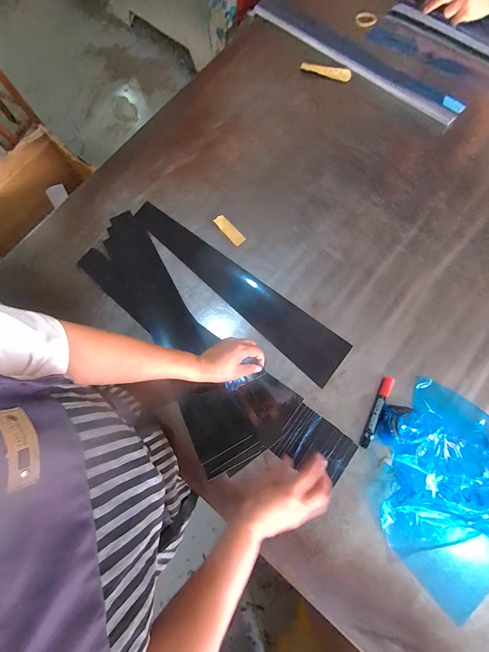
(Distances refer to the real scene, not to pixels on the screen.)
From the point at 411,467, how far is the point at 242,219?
1.919 ft

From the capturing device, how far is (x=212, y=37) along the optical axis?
5.178 ft

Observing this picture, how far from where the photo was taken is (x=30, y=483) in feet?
0.592

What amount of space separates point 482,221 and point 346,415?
503 mm

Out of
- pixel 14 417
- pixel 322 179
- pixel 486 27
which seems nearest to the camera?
pixel 14 417

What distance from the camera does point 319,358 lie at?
0.536 m

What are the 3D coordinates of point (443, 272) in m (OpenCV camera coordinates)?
(0.408, -0.108, 0.573)

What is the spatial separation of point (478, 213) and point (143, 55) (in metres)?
2.262

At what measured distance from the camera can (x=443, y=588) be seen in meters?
0.440

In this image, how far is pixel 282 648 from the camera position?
3.321ft

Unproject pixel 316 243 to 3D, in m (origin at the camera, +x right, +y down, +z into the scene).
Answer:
(0.153, -0.176, 0.593)

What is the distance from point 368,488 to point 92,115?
2.380 m

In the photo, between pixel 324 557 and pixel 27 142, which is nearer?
pixel 324 557

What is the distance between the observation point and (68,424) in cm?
22.3

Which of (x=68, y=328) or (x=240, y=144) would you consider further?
(x=240, y=144)

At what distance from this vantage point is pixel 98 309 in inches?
22.82

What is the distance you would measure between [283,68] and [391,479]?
1002 mm

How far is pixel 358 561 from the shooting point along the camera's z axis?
0.455 meters

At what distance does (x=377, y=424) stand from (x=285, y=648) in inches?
46.52

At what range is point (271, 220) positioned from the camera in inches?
23.97

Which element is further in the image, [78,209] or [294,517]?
[78,209]

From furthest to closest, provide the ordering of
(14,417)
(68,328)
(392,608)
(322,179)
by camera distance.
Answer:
(322,179), (392,608), (68,328), (14,417)

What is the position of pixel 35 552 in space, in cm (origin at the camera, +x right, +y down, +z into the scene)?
(-13.9, 15.0, 16.9)
